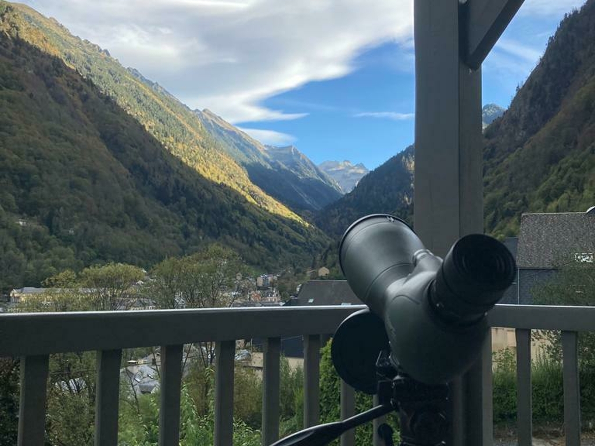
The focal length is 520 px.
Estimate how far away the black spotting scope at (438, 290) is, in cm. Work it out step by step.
Endpoints: (340, 266), (515, 266)
Actual span ≈ 21.0 cm
Span in the image = 515 − 340 = 175 px
Depth = focal length × actual span / span in the image = 520 × 21.0 / 175 = 62.4 cm
